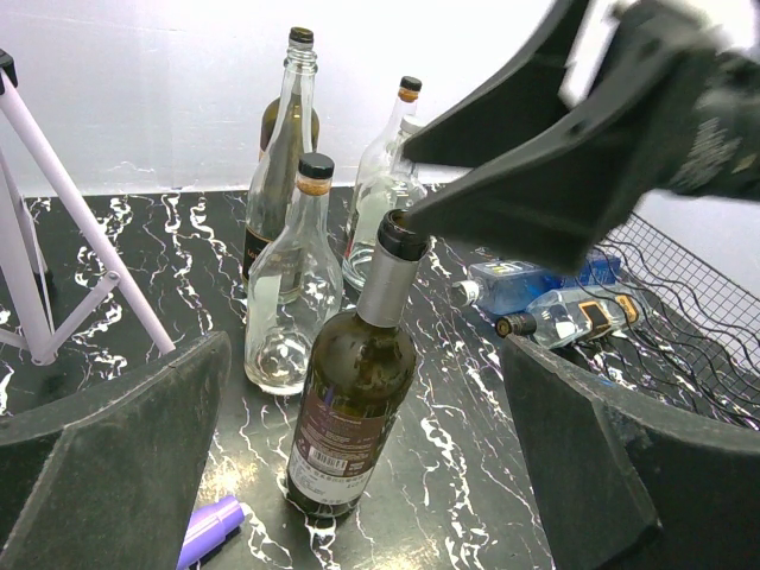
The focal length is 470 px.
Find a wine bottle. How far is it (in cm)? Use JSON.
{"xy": [375, 160], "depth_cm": 63.6}
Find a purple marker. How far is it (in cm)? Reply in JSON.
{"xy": [209, 527], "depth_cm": 35.9}
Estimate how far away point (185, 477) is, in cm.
11.5
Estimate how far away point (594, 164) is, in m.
0.179
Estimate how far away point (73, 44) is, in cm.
57.7
